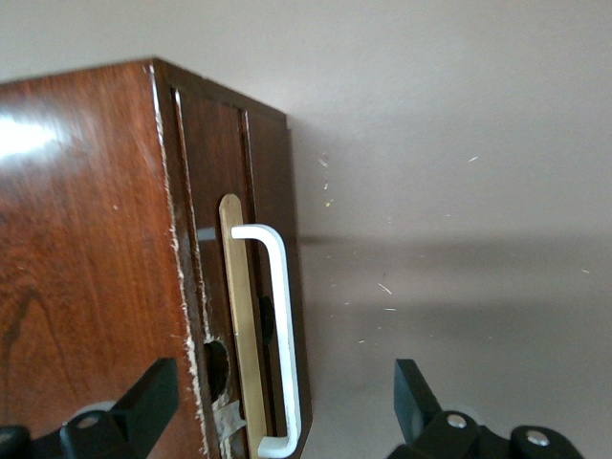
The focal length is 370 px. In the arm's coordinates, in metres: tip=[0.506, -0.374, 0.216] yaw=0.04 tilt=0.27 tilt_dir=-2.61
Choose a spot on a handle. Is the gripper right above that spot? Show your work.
Handle: at (282, 316)
Where the gripper would land: (352, 247)
Gap right in the image ≈ -0.023 m
Gap up in the image ≈ -0.005 m
Image right, in the arm's axes = (cos(yaw), sin(yaw)) = (cos(0.04), sin(0.04)) = (0.999, 0.040)
Image up, in the arm's axes = (-sin(yaw), cos(yaw)) = (-0.040, 0.999)
Move = gap right × image right + gap up × image up = -0.023 × (0.999, 0.040) + (-0.005) × (-0.040, 0.999) = (-0.023, -0.006) m
New position = tip + move = (0.506, -0.374) + (-0.023, -0.006) = (0.483, -0.380) m
Length of the move = √((-0.023)² + (-0.006)²) = 0.024 m
Lined up (within 0.02 m)? 0.024 ≥ 0.02, so no
